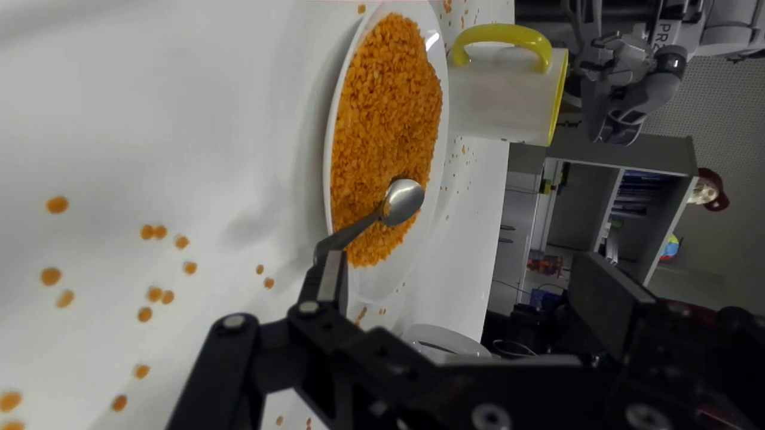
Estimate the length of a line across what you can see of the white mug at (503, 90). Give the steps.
Physical size ≈ 9.3 cm
Edge pixels: (497, 138), (513, 25)
Apparent size = sqrt((513 - 497)^2 + (138 - 25)^2) = 114 px
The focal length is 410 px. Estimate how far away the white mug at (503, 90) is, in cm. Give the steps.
Depth = focal length * physical size / apparent size = 410 * 9.3 / 114 = 33.4 cm
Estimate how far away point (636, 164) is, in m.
2.187
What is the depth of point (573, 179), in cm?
254.6
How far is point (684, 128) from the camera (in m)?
2.337
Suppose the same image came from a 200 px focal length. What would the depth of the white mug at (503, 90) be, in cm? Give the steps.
Depth = focal length * physical size / apparent size = 200 * 9.3 / 114 = 16.3 cm
